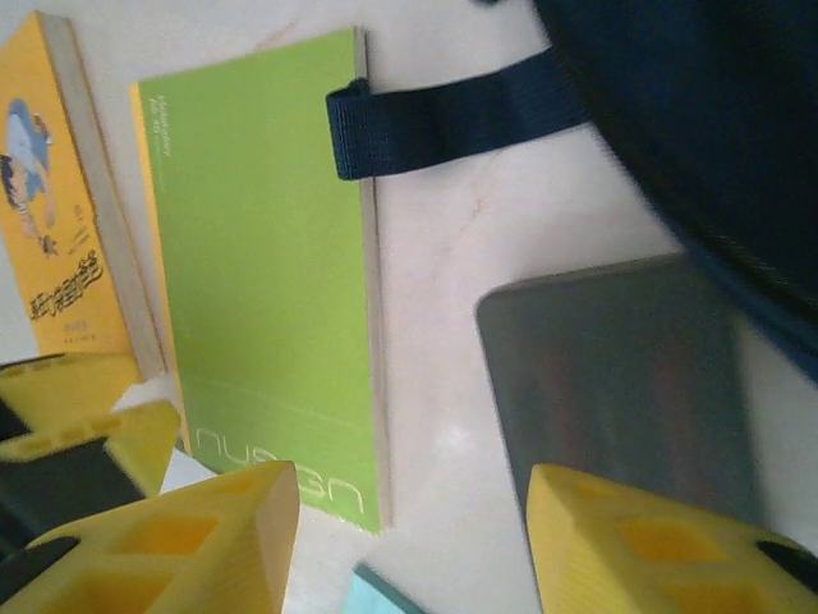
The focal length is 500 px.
> From which side should air be blown at the black case at (614, 377) to move it toward the photo's middle, left or right?
right
> Which way, right or left, would the strap at (447, 113) travel in the picture if someone kicked it straight at the notebook at (269, 256)?
left
> If this picture were rotated 180 degrees, would the notebook at (269, 256) end up to the left or right of the strap at (447, 113)?
right
> If you convert top-origin pixel y to y-up coordinates using y' = height - y, which has the smaller y', the strap at (447, 113) or the notebook at (269, 256)?
the notebook
